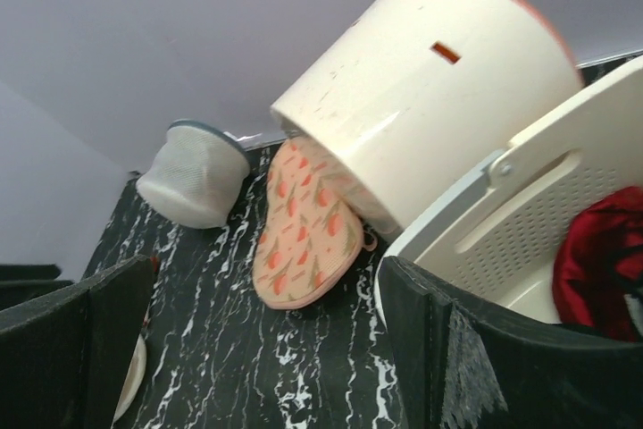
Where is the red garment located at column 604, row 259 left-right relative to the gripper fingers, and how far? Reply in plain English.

279 mm right, approximately.

